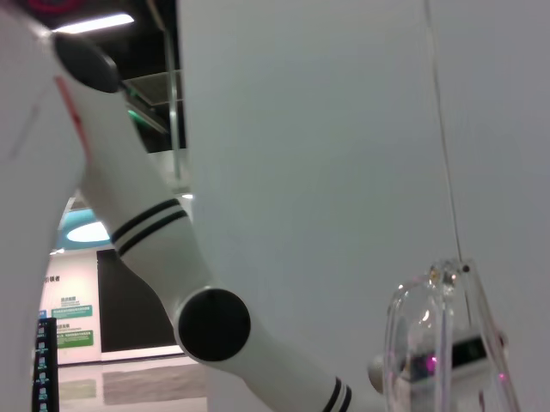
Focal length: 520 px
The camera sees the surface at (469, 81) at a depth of 73.6 cm.
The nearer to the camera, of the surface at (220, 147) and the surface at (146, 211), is the surface at (146, 211).
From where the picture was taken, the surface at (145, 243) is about 43.0 cm away.
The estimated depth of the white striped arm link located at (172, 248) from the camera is 43.4 cm.
